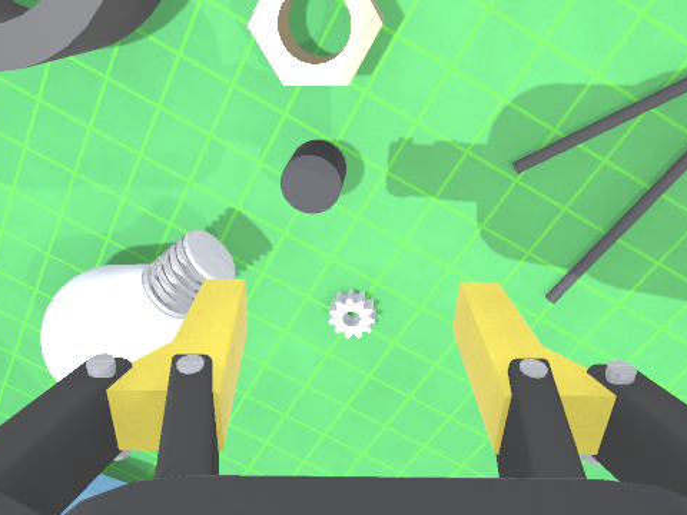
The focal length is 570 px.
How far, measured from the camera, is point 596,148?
21.6 cm

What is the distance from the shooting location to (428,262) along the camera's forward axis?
0.243 metres

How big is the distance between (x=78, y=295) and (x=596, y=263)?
206 mm

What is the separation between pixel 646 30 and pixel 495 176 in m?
0.068

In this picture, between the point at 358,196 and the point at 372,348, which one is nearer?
the point at 358,196

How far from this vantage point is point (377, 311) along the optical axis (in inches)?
10.09

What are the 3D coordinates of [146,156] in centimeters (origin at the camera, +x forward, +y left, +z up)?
(23.4, 8.1, 4.2)

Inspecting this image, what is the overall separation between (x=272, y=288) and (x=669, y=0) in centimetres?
18.2

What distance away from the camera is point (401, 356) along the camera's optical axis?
0.266 metres

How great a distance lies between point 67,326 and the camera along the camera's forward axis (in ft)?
0.696

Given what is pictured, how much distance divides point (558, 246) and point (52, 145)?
8.38 inches

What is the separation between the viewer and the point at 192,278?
0.209 m

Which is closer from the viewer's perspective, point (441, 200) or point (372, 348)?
point (441, 200)

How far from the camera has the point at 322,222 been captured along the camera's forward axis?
0.786 ft

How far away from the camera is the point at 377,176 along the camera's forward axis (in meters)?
0.228

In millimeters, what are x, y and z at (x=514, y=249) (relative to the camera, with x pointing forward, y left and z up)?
(237, -70, 3)
